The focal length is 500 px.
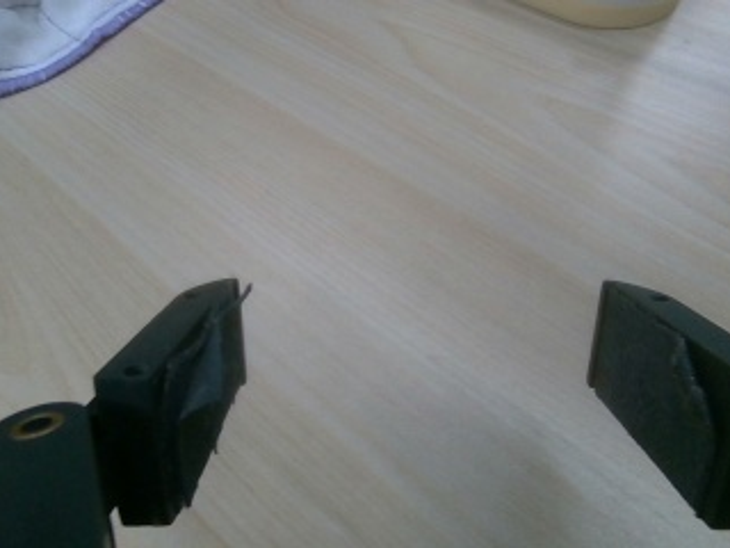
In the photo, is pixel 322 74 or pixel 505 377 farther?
pixel 322 74

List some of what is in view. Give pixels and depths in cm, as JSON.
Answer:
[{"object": "cloth", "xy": [14, 39], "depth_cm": 23.8}]

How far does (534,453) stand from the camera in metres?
0.126

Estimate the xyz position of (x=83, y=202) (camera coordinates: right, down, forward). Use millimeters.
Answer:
(-104, -27, 184)

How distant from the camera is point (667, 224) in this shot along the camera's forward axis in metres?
0.157

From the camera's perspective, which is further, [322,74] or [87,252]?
[322,74]

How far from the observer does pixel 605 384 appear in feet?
0.309

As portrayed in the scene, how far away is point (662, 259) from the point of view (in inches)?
5.94

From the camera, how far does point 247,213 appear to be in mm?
174

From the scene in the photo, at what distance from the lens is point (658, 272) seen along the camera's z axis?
148 mm

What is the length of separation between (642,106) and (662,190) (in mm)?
42

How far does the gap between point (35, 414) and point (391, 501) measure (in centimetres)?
8.6

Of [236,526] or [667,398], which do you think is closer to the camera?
[667,398]

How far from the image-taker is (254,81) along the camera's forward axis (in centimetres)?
21.2

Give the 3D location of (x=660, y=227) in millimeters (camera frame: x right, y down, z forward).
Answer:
(95, -15, 157)

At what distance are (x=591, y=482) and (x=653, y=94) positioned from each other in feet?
0.485

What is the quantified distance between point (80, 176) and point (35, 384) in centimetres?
8.3

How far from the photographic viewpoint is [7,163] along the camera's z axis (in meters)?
0.199
